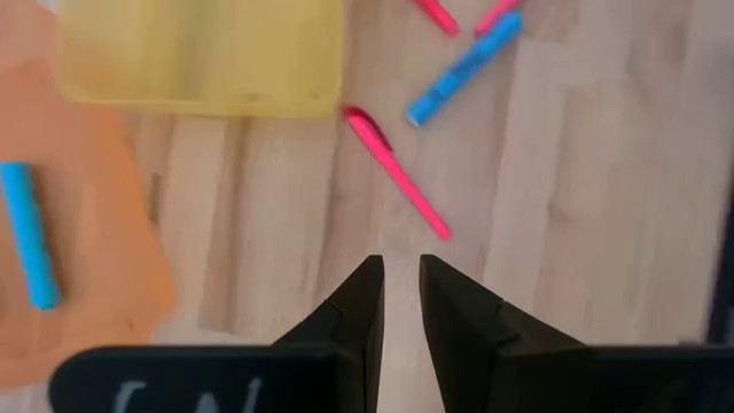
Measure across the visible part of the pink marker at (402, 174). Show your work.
Physical size ≈ 13.6 cm
Edges: (349, 107), (450, 236)
Size in pixels = √((450 - 349)² + (236 - 107)²) = 164 px
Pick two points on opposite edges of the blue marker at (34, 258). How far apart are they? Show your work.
Physical size ≈ 12.0 cm
Edges: (12, 163), (47, 310)
Size in pixels = √((47 - 12)² + (310 - 163)²) = 151 px
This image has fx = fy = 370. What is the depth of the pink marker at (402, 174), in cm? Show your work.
Distance from the camera = focal length · physical size / size in pixels = 370 · 13.6 / 164 = 30.7 cm
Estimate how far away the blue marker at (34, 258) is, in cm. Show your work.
Distance from the camera = focal length · physical size / size in pixels = 370 · 12.0 / 151 = 29.4 cm
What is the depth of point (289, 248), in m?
0.31
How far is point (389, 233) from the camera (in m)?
0.31
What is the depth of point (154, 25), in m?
0.30
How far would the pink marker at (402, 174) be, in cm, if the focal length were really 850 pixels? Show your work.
Distance from the camera = focal length · physical size / size in pixels = 850 · 13.6 / 164 = 70.5 cm
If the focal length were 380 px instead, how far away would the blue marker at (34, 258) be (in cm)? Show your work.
Distance from the camera = focal length · physical size / size in pixels = 380 · 12.0 / 151 = 30.2 cm
